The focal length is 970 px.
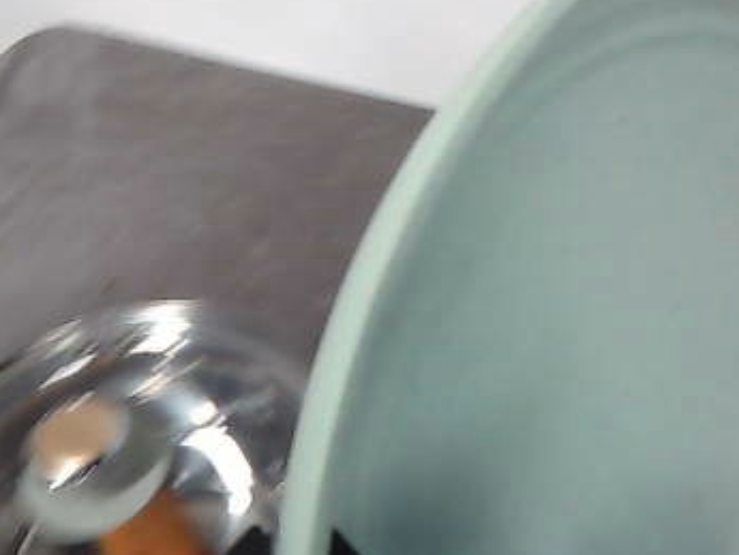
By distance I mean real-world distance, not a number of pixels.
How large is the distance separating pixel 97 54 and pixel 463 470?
929 mm

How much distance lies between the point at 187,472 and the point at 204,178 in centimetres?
33.8

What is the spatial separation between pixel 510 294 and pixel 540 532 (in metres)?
0.040

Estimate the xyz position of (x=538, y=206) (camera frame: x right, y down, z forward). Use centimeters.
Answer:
(2.4, -1.0, 14.4)

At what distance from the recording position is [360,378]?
11.6cm

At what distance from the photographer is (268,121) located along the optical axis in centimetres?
86.8

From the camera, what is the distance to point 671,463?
0.560 feet

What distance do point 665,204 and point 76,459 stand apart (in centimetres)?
32.1

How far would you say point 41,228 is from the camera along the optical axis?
814 millimetres

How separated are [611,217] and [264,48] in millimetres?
788

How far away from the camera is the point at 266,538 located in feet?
0.392

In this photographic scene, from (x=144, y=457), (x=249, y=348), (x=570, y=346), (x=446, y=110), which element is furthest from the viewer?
(x=249, y=348)

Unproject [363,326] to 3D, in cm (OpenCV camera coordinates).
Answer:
(-0.1, 0.5, 10.4)

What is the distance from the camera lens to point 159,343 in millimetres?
520

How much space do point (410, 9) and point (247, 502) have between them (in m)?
0.425

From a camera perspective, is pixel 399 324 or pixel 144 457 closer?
pixel 399 324

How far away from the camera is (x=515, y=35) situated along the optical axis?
0.383 ft

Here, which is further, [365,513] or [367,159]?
[367,159]

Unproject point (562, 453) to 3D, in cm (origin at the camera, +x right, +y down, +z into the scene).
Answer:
(3.0, 2.8, 15.6)

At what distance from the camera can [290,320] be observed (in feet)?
2.303

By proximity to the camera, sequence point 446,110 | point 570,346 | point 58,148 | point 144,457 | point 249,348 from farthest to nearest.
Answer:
1. point 58,148
2. point 249,348
3. point 144,457
4. point 570,346
5. point 446,110

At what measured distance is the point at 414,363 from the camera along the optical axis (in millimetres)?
133
